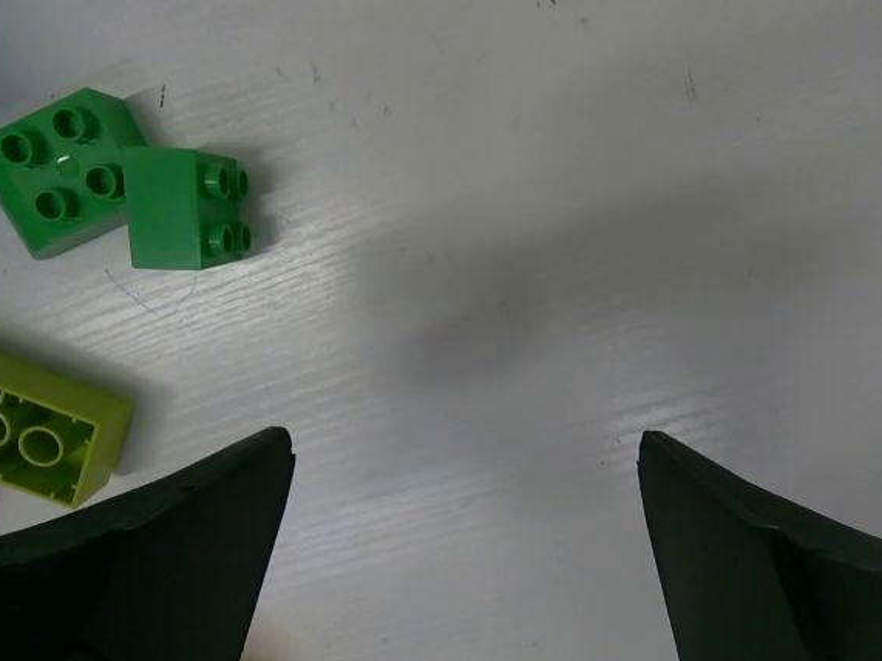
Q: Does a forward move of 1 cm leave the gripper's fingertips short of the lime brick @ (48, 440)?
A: Yes.
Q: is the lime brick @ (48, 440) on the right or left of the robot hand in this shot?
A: left
